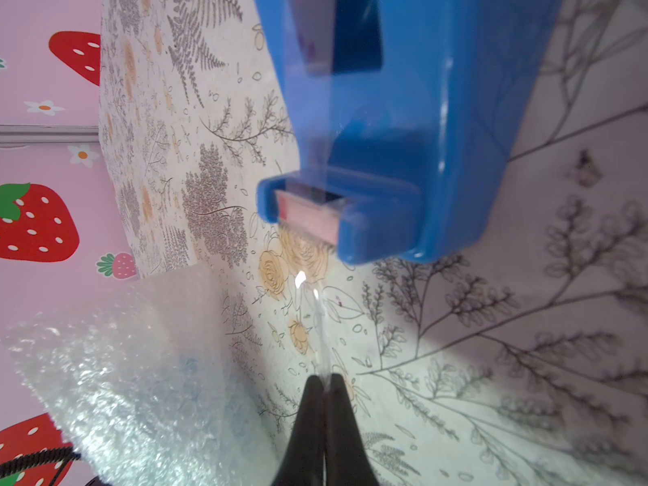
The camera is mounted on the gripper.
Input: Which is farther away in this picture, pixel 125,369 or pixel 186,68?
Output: Pixel 186,68.
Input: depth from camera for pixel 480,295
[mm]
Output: About 80 mm.
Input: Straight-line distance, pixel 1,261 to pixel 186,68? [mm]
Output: About 743 mm.
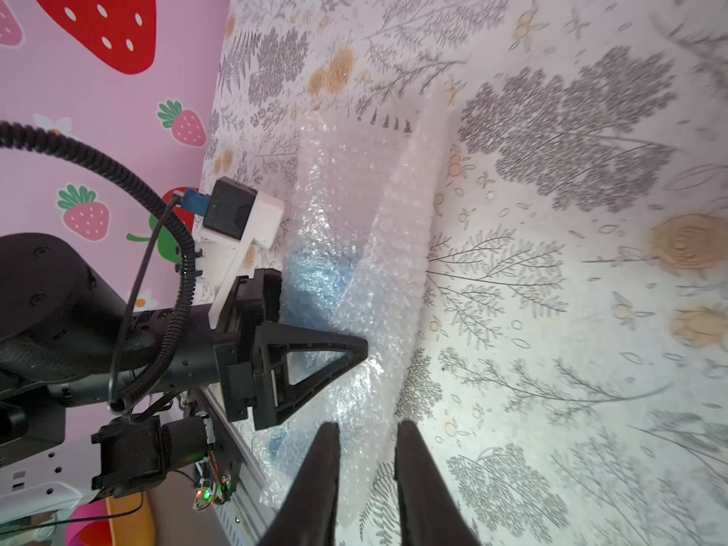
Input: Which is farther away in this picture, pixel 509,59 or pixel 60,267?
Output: Pixel 509,59.
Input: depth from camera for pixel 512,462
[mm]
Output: About 205 mm.
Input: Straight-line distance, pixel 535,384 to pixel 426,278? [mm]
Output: About 100 mm.
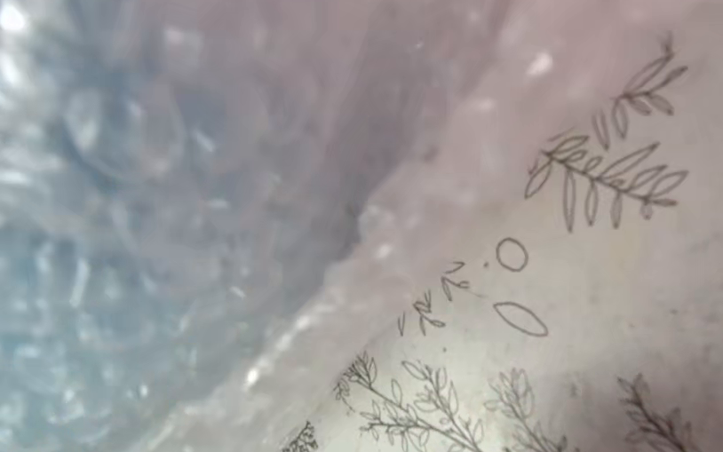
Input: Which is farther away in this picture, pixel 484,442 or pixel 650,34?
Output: Pixel 484,442.
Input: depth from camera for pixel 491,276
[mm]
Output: About 114 mm.
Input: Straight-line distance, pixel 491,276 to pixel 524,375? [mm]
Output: About 18 mm.
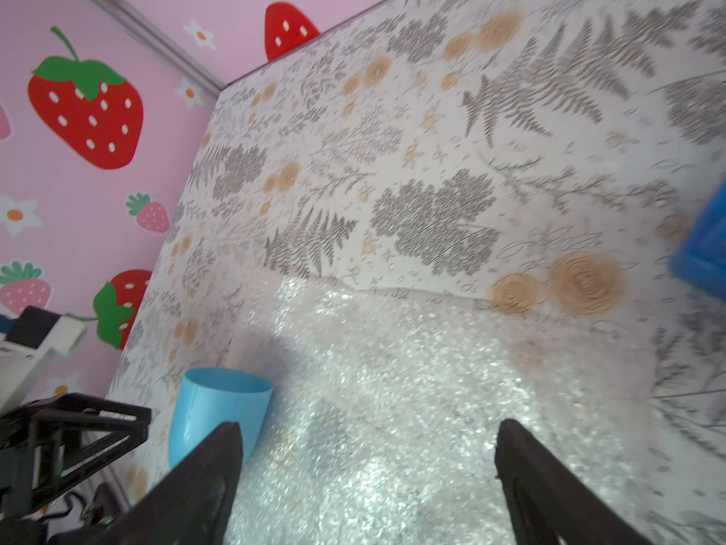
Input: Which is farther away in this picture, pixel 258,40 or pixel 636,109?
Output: Pixel 258,40.
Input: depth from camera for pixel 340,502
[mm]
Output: About 248 mm.
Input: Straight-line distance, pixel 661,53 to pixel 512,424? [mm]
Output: About 261 mm.
